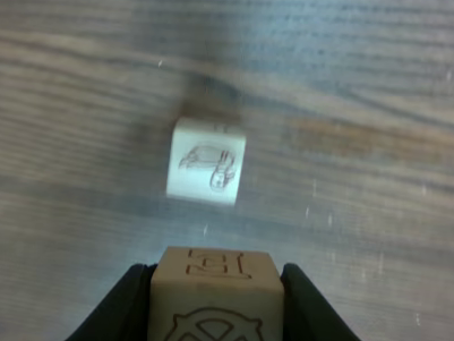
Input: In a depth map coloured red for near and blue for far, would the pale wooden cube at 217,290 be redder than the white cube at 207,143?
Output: Yes.
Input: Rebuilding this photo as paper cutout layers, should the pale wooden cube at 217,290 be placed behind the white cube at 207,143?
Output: No.
